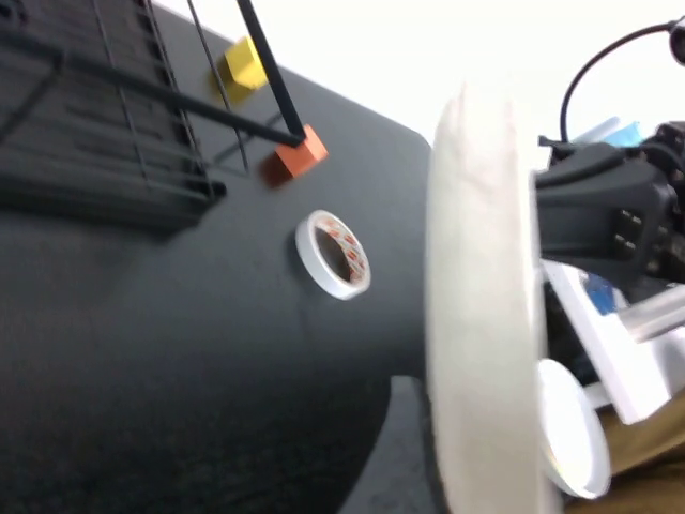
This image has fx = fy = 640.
1. What's the range from the camera to pixel column 40, row 438?
1) 77cm
2) 53cm
3) 37cm
3
2. What's the range from the camera to pixel column 264, row 341?
1) 56cm
2) 230cm
3) 27cm
4) 113cm
1
3. What's the range from the camera to pixel column 604, row 235?
1) 122cm
2) 29cm
3) 14cm
4) 59cm
2
4. What's the range from the camera to pixel column 533, row 32?
1) 104cm
2) 178cm
1
5. What's the range from the camera to pixel column 543, row 20?
1) 25cm
2) 12cm
3) 51cm
4) 103cm
4
6. What's the range from the camera to pixel column 222, row 308?
1) 13cm
2) 54cm
3) 7cm
4) 27cm
2
7. Estimate the camera's range to pixel column 133, row 322.
1) 26cm
2) 81cm
3) 46cm
3
8. Please give distance of pixel column 222, row 308 from pixel column 543, row 20.
1) 77cm
2) 43cm
1
